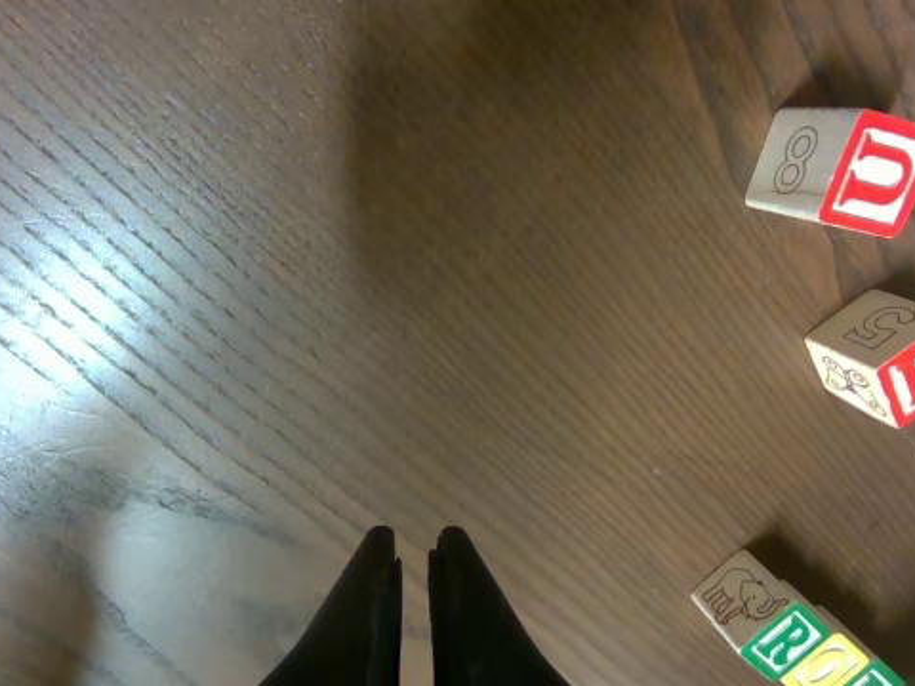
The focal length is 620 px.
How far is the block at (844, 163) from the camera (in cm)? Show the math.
True size ≈ 3.0 cm
Edge pixels: (831, 223), (857, 108)
Apparent size = √((857 − 831)² + (223 − 108)²) = 118 px
Distance from the camera = focal length × true size / apparent size = 620 × 3.0 / 118 = 15.8 cm
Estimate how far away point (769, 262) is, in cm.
20.7
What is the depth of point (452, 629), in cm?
6.6
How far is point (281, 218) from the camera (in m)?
0.171
